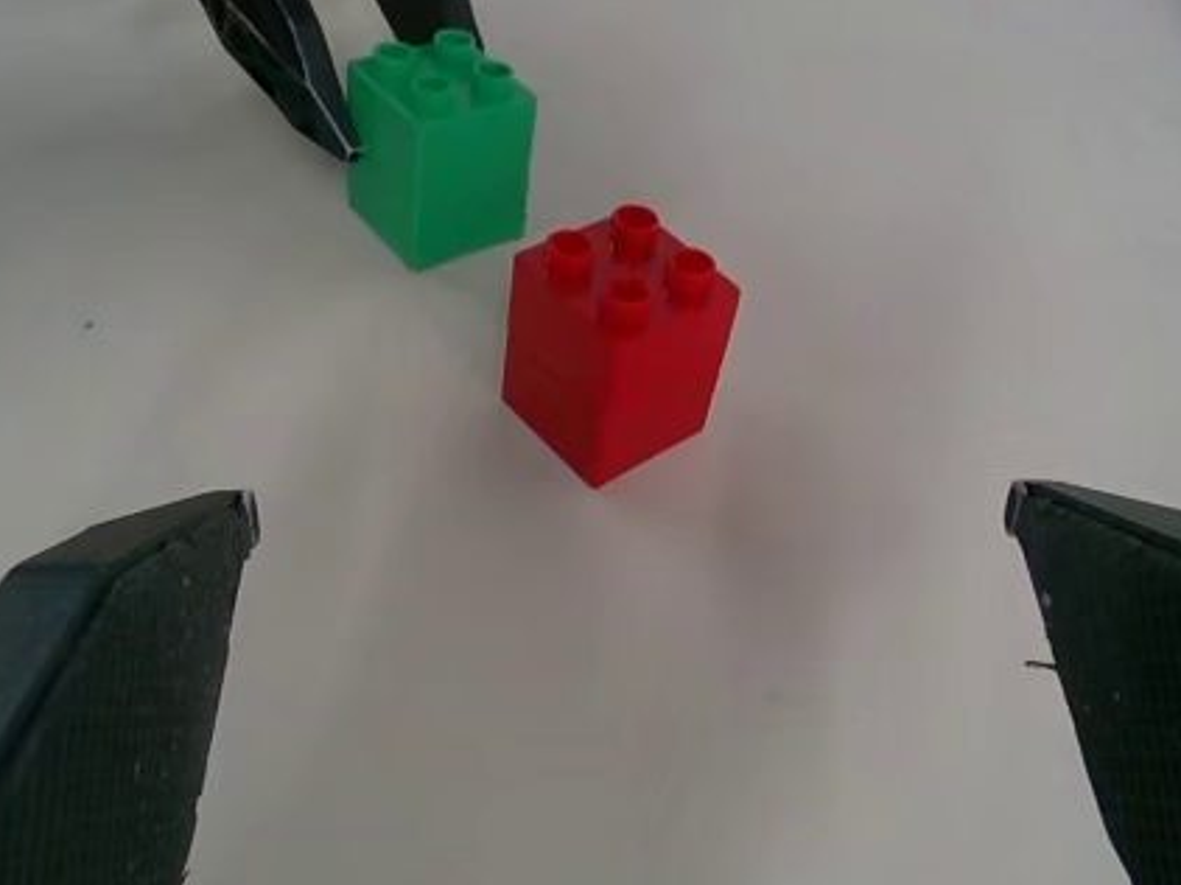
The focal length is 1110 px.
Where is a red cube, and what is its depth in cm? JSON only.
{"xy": [619, 326], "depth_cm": 19.9}
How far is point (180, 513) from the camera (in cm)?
8.9
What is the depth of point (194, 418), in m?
0.220
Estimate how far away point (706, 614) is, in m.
0.202
